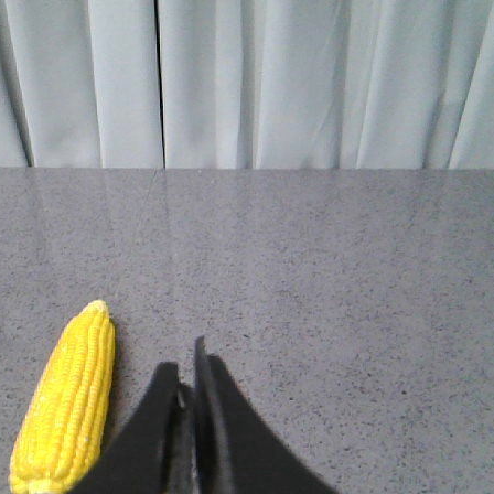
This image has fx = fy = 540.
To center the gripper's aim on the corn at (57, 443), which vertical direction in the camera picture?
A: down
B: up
A
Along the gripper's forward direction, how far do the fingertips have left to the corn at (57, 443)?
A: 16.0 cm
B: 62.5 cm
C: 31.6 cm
A
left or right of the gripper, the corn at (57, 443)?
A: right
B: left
B
